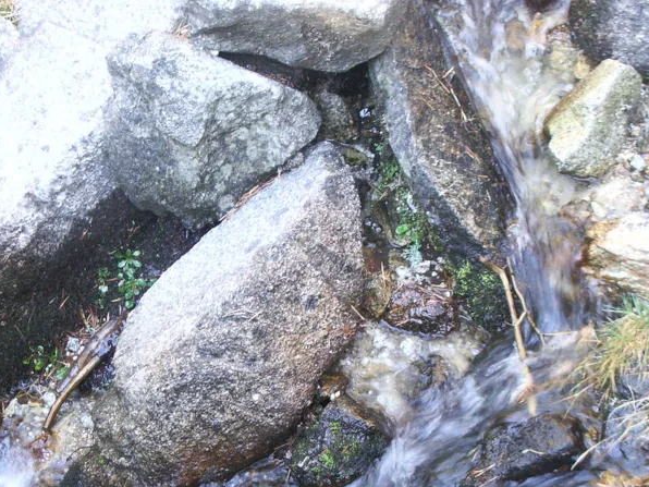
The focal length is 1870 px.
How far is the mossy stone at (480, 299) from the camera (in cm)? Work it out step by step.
Edge pixels: (470, 258), (489, 332)
True size ~ 12.9 cm
Size in pixels = sqrt((489 - 470)**2 + (332 - 258)**2) = 76 px
Depth = focal length * true size / size in pixels = 1870 * 12.9 / 76 = 317.4 cm
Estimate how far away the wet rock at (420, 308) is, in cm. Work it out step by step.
Edge pixels: (383, 314), (458, 314)
True size ~ 12.6 cm
Size in pixels = 458 - 383 = 75 px
Depth = focal length * true size / size in pixels = 1870 * 12.6 / 75 = 314.2 cm
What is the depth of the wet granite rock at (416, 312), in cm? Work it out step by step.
Edge pixels: (383, 314), (458, 314)
True size ~ 12.7 cm
Size in pixels = 458 - 383 = 75 px
Depth = focal length * true size / size in pixels = 1870 * 12.7 / 75 = 316.7 cm
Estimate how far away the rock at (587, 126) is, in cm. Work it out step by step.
Edge pixels: (612, 59), (570, 175)
True size ~ 19.9 cm
Size in pixels = sqrt((612 - 570)**2 + (175 - 59)**2) = 123 px
Depth = focal length * true size / size in pixels = 1870 * 19.9 / 123 = 302.5 cm
